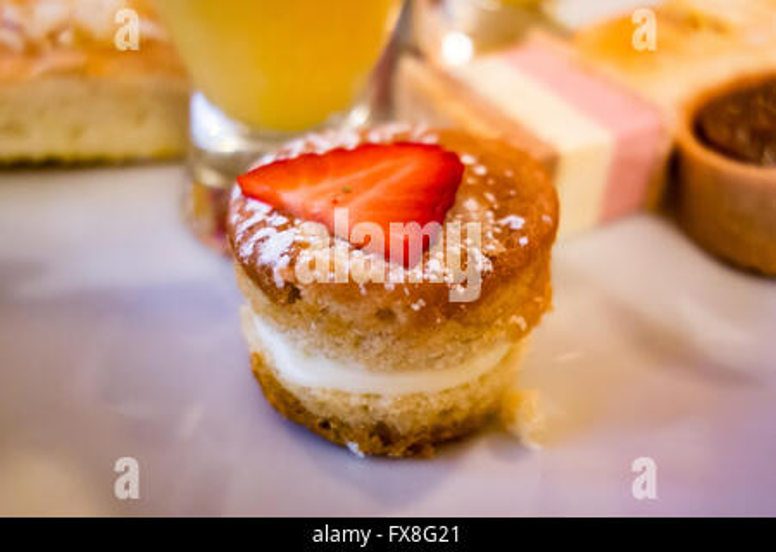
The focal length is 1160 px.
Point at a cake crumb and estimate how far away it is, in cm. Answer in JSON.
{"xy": [525, 416], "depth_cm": 19.2}
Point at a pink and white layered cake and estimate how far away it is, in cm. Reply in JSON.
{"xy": [552, 123], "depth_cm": 22.7}
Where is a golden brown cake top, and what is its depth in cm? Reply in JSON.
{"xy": [435, 283], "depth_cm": 17.2}
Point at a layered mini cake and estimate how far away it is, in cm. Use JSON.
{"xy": [397, 287], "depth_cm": 17.2}
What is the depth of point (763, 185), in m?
0.21
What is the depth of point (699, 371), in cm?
20.5
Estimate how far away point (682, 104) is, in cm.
23.4
